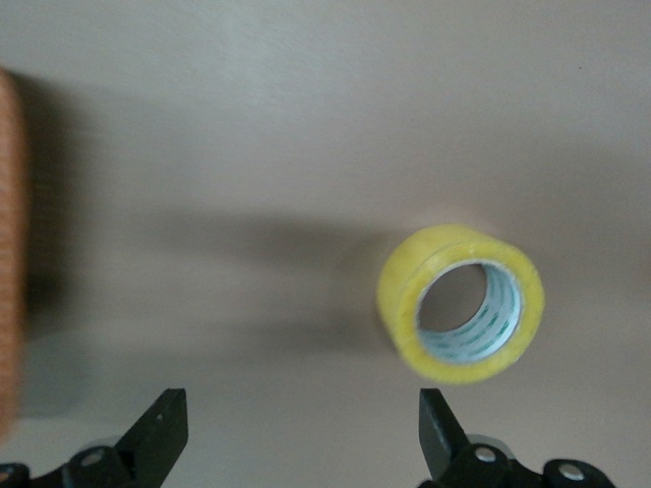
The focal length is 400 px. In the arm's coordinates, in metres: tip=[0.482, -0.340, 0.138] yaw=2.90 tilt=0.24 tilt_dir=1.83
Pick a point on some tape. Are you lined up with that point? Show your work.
Tape: at (460, 303)
Where the gripper would land: (292, 277)
Gap right in the image ≈ 0.135 m
Gap up in the image ≈ -0.032 m
Image right, in the arm's axes = (cos(yaw), sin(yaw)) = (cos(2.90), sin(2.90)) = (-0.971, 0.239)
Image up, in the arm's axes = (-sin(yaw), cos(yaw)) = (-0.239, -0.971)
Move = gap right × image right + gap up × image up = 0.135 × (-0.971, 0.239) + (-0.032) × (-0.239, -0.971) = (-0.123, 0.063) m
New position = tip + move = (0.482, -0.340) + (-0.123, 0.063) = (0.359, -0.277) m
Length of the move = √((-0.123)² + 0.063²) = 0.138 m
Lined up (within 0.02 m)? 0.138 ≥ 0.02, so no
